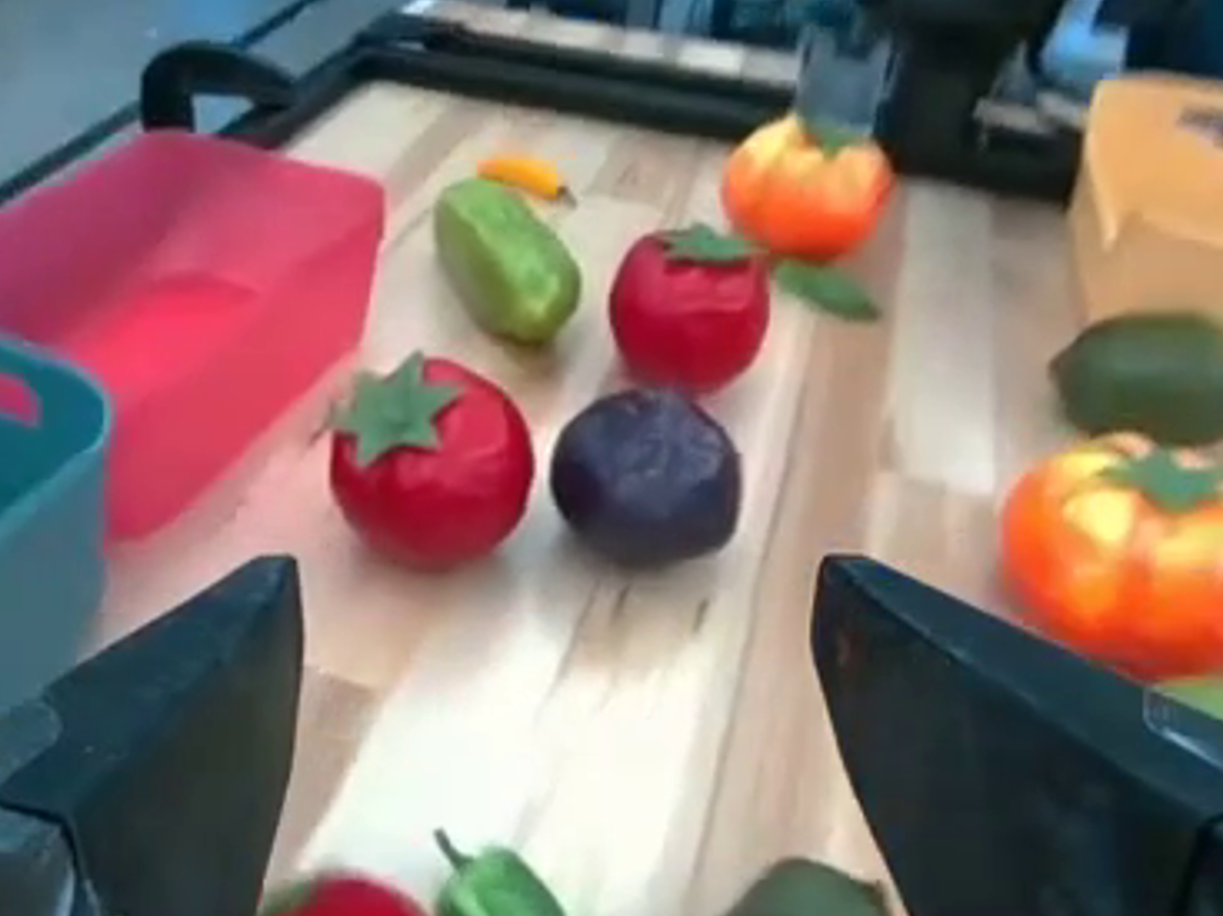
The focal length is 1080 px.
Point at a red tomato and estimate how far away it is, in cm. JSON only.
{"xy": [431, 444], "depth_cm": 33.0}
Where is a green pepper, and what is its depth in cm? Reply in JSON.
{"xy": [504, 258], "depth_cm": 46.5}
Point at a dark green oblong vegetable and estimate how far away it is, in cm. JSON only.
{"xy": [1158, 374], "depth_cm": 42.3}
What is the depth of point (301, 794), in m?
0.300
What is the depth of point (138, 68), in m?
2.941
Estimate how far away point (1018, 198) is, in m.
0.630
